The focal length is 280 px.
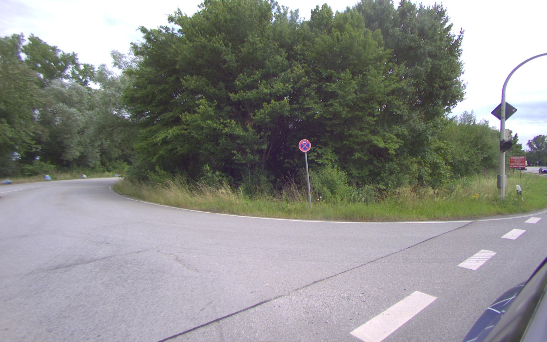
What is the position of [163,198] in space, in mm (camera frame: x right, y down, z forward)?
(-4836, 1352, 12830)

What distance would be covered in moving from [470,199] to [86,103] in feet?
166

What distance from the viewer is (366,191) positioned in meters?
11.0

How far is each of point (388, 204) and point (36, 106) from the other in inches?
1676

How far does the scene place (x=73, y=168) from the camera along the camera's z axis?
41079 mm

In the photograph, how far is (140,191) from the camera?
601 inches

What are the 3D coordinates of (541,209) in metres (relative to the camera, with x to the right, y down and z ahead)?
(10.30, 1.52, 10.73)

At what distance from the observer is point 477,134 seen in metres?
31.8

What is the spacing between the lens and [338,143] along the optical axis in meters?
12.7

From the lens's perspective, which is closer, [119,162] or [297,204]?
[297,204]

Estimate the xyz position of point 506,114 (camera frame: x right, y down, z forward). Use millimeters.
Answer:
(9129, -1982, 10896)

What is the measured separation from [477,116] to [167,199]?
3583 cm

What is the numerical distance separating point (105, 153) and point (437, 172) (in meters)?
53.5

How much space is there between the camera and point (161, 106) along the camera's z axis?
17082 millimetres

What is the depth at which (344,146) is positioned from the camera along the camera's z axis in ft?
49.6

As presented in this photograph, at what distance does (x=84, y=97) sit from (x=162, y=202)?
37041mm

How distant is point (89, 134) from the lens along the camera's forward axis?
26.2 meters

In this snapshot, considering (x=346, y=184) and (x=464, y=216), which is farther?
(x=346, y=184)

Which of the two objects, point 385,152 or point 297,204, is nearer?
point 297,204

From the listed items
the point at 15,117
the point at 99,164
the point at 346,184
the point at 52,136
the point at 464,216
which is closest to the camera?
the point at 464,216

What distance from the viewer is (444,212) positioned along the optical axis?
9.18 metres

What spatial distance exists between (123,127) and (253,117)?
20.9 metres

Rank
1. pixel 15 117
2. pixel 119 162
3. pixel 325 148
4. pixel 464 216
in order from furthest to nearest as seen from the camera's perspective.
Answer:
pixel 119 162 → pixel 15 117 → pixel 325 148 → pixel 464 216
